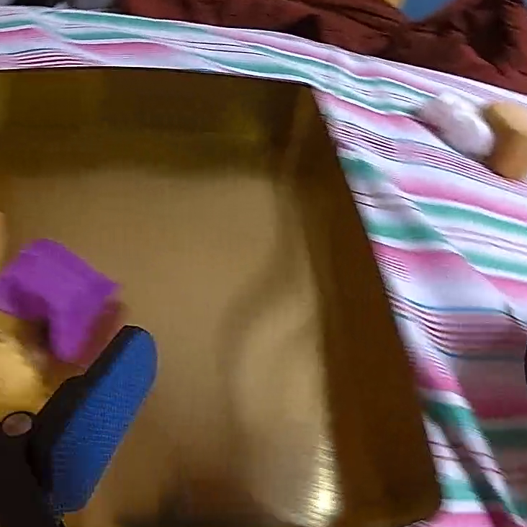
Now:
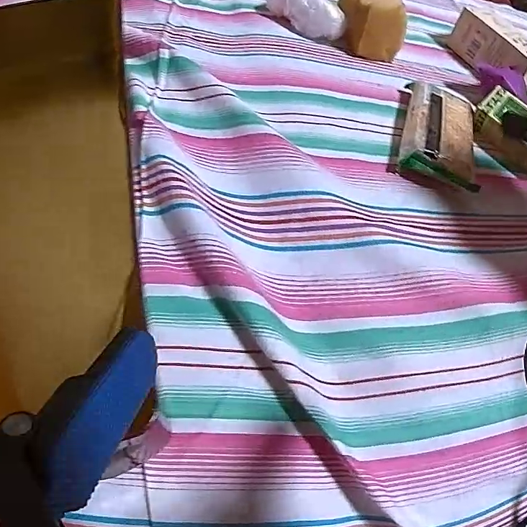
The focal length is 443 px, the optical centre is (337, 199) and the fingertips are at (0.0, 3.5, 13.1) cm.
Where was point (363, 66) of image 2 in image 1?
[507, 186]
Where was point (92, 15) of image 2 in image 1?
[276, 100]
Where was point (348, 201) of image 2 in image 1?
[513, 318]
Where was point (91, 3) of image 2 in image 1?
[280, 89]
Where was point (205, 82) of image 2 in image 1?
[389, 191]
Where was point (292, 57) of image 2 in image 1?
[449, 170]
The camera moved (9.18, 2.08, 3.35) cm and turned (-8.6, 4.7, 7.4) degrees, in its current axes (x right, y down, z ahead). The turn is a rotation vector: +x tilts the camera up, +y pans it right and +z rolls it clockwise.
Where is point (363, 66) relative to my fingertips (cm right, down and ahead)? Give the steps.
In image 1: (507, 186)
Lens distortion: too large to triangulate
Depth by eye ≈ 35.5 cm
Right of the camera ≈ 2.2 cm
Down from the camera ≈ -11.1 cm
Offset = (right, down, depth) - fingertips = (2.2, -11.1, 35.5) - (0.0, 3.5, 13.1) = (2.2, -14.6, 22.4) cm
Is that point where the fingertips would close? no
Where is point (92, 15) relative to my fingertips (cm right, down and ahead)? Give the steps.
In image 1: (276, 100)
Lens distortion: too large to triangulate
Depth by eye ≈ 25.0 cm
Right of the camera ≈ -16.8 cm
Down from the camera ≈ -12.6 cm
Offset = (right, down, depth) - fingertips = (-16.8, -12.6, 25.0) - (0.0, 3.5, 13.1) = (-16.8, -16.1, 11.9) cm
Is that point where the fingertips would close? no
